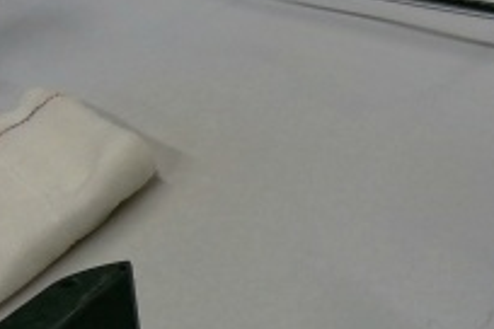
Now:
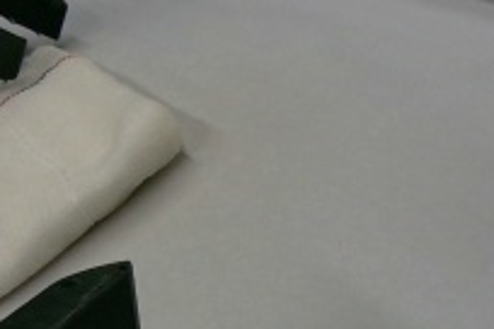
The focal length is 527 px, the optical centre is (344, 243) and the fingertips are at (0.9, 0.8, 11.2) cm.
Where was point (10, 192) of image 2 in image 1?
out of view
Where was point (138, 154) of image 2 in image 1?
[114, 179]
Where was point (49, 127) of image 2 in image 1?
[35, 157]
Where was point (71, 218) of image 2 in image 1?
[54, 238]
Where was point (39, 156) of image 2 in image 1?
[26, 183]
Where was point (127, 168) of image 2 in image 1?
[104, 191]
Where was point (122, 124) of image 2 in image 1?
[100, 153]
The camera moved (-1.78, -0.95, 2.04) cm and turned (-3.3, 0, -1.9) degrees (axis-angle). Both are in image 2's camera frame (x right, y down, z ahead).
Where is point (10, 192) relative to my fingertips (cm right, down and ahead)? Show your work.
Same point in image 1: out of view, so can't triangulate
Depth ≈ 20.0 cm
Right of the camera = (x - centre x) · depth / focal length = (10 - 344) · 20.0 / 527 = -12.7 cm
Down from the camera = (y - centre y) · depth / focal length = (192 - 243) · 20.0 / 527 = -1.9 cm
From the fingertips = (right, down, depth) - fingertips = (-12.7, -1.9, 20.0) - (0.9, 0.8, 11.2) = (-13.6, -2.7, 8.8) cm
Is that point where the fingertips would close? no
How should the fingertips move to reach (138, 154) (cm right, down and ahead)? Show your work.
Same point in image 1: (114, 179)
Lens distortion: small
With the camera's turn undone = (114, 179) rotated by (3.3, 0, 1.9) degrees = (115, 140)
Disparity in x = 115 - 138 = -23 px
Pixels from centre = 115 - 344 = -229 px
Depth = (focal length · move right - pixels from centre · move ahead) / disparity = (527 · (-1.78) - (-229) · 2.04) / (-23) = (-938.06 - (-467.16)) / (-23) = -470.9 / (-23) = 20.5 cm
Right of the camera = (x - centre x) · depth / focal length = (138 - 344) · 20.5 / 527 = -8.0 cm
Down from the camera = (y - centre y) · depth / focal length = (154 - 243) · 20.5 / 527 = -3.5 cm
From the fingertips = (right, down, depth) - fingertips = (-8.0, -3.5, 20.5) - (0.9, 0.8, 11.2) = (-8.9, -4.3, 9.3) cm
Is that point where the fingertips would close? no
